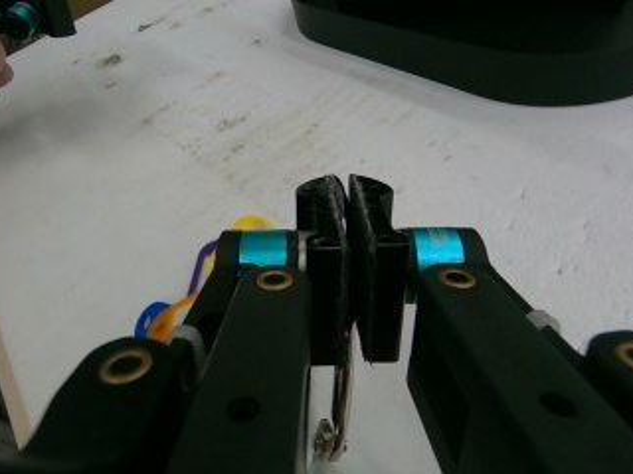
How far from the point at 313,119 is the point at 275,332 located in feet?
0.742

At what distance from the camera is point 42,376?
0.620 feet

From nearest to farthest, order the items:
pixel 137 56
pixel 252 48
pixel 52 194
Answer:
pixel 52 194 < pixel 252 48 < pixel 137 56

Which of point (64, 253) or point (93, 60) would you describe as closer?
point (64, 253)

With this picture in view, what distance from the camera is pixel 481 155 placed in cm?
21.8

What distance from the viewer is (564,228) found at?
0.180 meters

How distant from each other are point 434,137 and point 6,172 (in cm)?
30.8

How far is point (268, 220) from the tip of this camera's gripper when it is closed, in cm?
11.4

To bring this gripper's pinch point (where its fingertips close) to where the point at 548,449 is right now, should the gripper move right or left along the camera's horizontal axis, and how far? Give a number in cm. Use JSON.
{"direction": "right", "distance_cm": 1.8}

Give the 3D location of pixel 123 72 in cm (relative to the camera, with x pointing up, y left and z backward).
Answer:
(15.1, 17.6, -38.7)

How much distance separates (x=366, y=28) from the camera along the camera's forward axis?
0.924 feet

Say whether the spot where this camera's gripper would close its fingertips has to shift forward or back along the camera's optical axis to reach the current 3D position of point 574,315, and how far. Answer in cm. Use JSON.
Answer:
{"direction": "forward", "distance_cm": 4.4}

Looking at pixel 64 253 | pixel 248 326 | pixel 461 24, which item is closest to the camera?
pixel 248 326

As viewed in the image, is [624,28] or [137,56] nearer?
[624,28]

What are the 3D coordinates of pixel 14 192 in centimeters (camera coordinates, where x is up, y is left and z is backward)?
(3.1, 21.2, -29.6)

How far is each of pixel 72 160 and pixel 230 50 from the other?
0.521 ft

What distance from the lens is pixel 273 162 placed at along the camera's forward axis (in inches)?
9.86

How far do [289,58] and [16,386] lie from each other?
27.4 cm

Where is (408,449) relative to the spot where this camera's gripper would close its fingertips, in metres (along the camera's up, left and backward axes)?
(-0.063, -0.024, -0.027)

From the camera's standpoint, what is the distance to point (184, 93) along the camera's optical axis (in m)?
0.333

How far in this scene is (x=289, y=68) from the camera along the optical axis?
0.321 metres

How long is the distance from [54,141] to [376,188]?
0.322 m

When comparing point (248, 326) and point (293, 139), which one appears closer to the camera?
point (248, 326)

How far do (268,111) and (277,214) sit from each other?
9.9cm

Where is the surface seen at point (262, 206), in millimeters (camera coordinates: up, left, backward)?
(16, 29, -229)

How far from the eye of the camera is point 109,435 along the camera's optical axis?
47mm

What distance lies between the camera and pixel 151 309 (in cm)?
19.9
